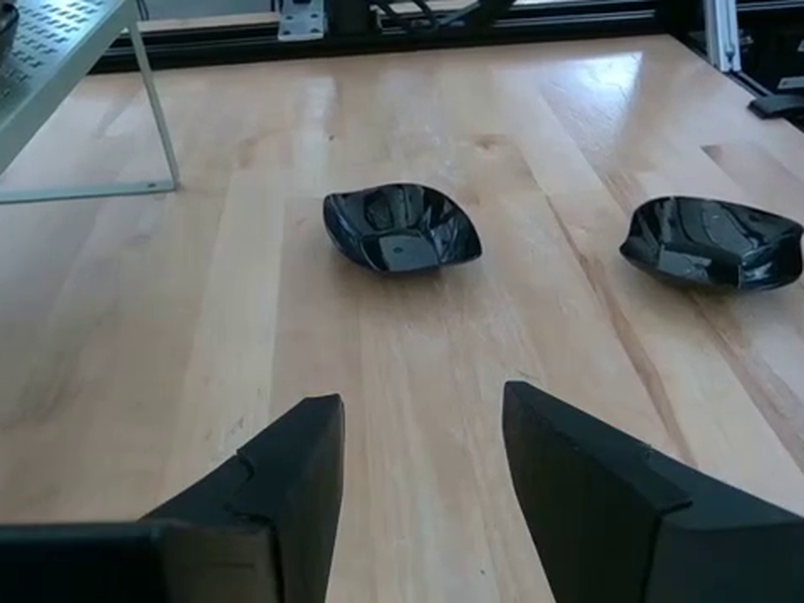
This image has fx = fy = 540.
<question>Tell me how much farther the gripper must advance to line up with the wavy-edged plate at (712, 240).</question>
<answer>about 8.0 inches</answer>
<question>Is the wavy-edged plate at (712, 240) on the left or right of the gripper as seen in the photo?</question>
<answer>right</answer>
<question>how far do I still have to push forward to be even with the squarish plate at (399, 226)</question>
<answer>about 9.6 inches</answer>
